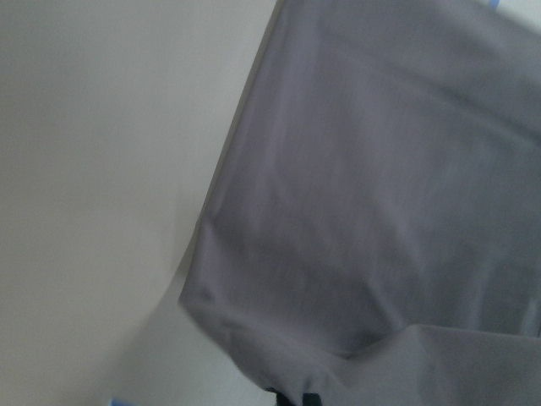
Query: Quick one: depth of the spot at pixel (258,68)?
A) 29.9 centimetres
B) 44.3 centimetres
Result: A
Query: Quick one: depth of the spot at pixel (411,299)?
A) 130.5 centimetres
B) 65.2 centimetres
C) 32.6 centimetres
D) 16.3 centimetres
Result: C
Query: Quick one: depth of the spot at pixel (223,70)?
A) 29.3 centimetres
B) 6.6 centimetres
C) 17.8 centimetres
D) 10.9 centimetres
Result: A
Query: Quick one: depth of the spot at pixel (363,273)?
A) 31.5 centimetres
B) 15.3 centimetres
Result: A
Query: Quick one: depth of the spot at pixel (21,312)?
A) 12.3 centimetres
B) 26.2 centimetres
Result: B
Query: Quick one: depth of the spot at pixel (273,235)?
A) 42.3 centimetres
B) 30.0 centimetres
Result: B
